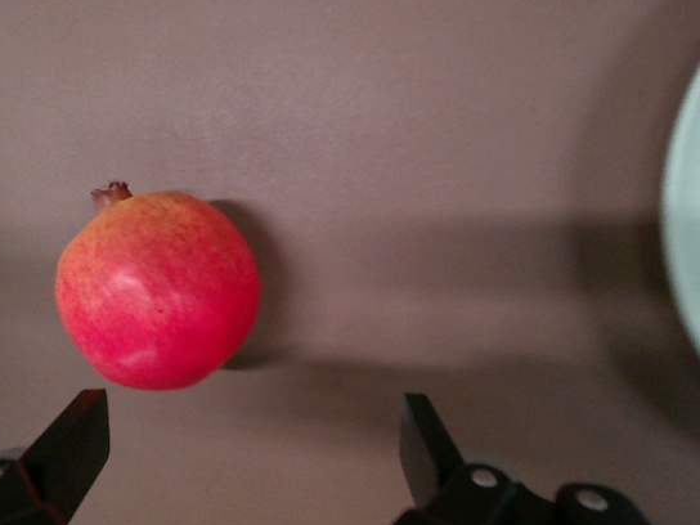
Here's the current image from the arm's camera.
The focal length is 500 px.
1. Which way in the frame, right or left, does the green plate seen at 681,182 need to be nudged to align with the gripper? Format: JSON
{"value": "left"}
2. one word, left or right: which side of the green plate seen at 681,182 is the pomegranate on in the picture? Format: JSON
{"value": "left"}
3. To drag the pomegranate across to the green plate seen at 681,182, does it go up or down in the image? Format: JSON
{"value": "up"}
